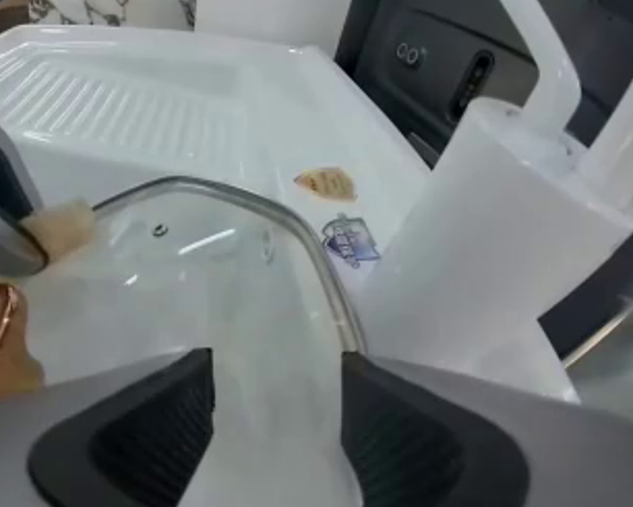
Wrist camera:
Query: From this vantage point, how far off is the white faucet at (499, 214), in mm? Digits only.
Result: 70
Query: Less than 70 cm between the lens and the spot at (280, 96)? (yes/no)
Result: Yes
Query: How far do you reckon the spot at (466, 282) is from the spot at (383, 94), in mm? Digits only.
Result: 460
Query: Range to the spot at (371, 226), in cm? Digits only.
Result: 21.3
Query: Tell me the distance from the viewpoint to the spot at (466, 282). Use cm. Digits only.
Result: 8.4
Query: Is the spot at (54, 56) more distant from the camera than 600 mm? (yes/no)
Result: No
